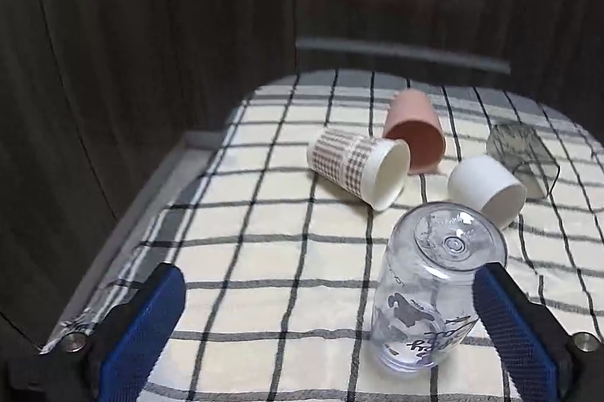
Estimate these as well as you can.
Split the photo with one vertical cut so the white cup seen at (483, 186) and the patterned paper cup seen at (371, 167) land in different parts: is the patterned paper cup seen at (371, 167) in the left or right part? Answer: Left
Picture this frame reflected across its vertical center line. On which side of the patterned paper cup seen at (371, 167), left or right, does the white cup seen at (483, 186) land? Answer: Left
